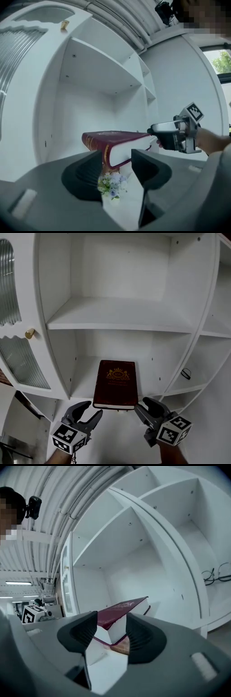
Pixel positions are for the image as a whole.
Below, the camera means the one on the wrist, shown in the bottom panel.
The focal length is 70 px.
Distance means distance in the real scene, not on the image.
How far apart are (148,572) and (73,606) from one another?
41.8cm

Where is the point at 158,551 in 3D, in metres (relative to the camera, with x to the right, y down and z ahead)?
(0.159, -0.111, 0.216)

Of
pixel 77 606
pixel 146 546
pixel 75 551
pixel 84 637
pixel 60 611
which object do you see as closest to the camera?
pixel 84 637

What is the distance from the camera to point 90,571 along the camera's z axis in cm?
42.9

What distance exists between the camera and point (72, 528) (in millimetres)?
847

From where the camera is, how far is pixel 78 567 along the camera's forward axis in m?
0.370

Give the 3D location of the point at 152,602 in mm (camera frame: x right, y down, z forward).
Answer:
(189, 109, 315)

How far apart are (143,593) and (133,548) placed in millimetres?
249

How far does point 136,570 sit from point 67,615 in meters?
0.580

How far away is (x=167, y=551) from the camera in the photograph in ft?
0.374

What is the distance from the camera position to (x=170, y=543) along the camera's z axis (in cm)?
9.1

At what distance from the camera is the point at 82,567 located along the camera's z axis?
1.260ft

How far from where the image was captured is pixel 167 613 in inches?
10.60

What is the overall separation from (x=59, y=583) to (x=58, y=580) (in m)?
0.478

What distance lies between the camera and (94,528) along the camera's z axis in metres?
0.436

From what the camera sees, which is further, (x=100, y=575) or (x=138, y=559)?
(x=100, y=575)

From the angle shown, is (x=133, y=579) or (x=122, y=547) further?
(x=133, y=579)
